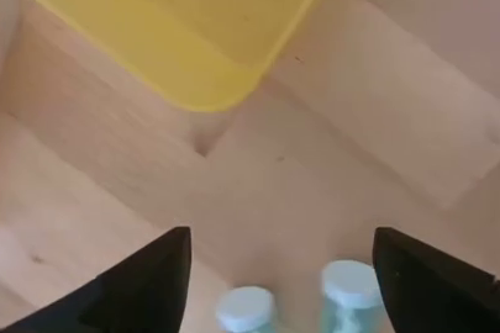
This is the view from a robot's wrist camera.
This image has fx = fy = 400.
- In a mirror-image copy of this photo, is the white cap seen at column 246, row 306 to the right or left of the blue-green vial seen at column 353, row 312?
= right
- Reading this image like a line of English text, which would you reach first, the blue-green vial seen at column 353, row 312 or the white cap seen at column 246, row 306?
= the white cap
